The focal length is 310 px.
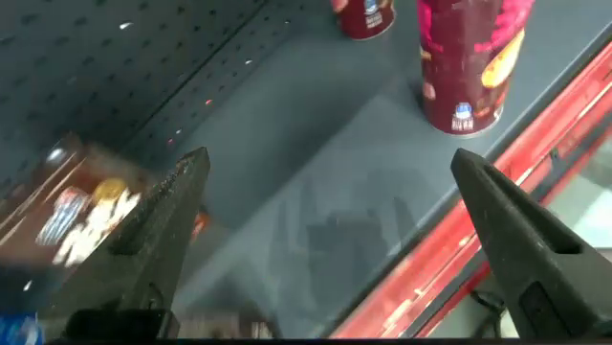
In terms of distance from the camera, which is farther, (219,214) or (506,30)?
(219,214)

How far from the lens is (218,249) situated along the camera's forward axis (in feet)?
1.04

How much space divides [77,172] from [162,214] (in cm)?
15.0

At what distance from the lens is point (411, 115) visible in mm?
302

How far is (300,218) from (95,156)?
0.17m

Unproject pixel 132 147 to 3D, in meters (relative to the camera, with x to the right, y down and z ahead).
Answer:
(-0.195, -0.034, 0.358)

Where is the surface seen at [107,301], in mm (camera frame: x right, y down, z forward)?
(-42, 27, 67)

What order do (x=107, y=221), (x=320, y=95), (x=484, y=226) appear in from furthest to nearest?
(x=320, y=95)
(x=107, y=221)
(x=484, y=226)

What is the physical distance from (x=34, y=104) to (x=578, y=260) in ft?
1.23

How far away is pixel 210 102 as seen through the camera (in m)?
0.39

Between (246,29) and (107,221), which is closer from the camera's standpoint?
(107,221)

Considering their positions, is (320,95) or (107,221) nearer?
(107,221)

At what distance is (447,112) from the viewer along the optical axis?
0.25 m

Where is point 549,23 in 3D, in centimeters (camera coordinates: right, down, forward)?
(24.4, -15.1, 30.7)

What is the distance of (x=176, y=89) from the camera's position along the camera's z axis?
35.3cm

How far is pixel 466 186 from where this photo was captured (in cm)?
11.5

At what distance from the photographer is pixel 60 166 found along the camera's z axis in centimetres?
20.0

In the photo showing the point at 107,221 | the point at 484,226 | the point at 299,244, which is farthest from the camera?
the point at 299,244

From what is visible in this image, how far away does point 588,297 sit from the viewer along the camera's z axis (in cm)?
6.6

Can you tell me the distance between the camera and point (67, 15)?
256 millimetres

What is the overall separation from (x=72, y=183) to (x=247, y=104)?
22.1 centimetres

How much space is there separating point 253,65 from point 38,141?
0.24 meters

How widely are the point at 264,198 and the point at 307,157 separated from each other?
0.06 metres
